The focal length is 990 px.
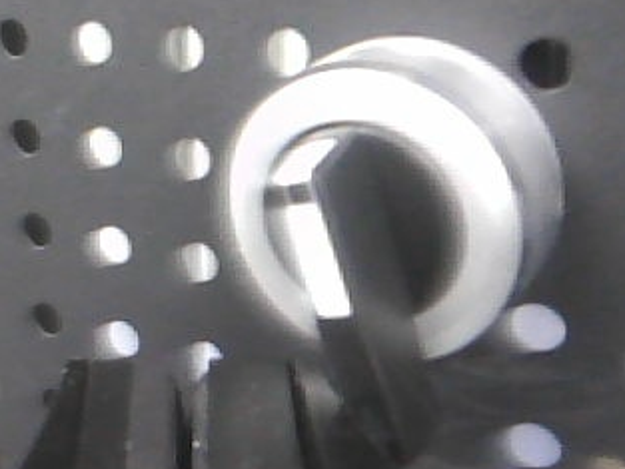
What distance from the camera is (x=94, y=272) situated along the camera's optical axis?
0.16m

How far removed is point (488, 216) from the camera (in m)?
0.11

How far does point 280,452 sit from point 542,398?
2.12 inches

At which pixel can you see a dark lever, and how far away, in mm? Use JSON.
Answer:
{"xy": [364, 318], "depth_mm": 112}

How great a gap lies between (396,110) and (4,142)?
3.20 inches

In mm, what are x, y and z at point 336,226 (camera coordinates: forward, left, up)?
(109, -3, 1)

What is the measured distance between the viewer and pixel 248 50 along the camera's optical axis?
5.58 inches

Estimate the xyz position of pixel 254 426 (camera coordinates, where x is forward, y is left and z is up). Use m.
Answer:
(0.096, 0.006, -0.018)

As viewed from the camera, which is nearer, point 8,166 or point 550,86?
point 550,86

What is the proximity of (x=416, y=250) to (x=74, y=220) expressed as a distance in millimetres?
68

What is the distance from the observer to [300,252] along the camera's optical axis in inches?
4.33

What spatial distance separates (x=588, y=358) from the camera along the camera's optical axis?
13.6 centimetres

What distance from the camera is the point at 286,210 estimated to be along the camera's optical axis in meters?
0.11

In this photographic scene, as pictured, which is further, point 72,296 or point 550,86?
point 72,296

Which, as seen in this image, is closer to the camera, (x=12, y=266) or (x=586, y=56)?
(x=586, y=56)

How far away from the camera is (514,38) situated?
0.12 metres

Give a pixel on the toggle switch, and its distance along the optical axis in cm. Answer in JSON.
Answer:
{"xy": [388, 190], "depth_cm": 11.7}

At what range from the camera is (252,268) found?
0.417 feet

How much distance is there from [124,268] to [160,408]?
63 mm
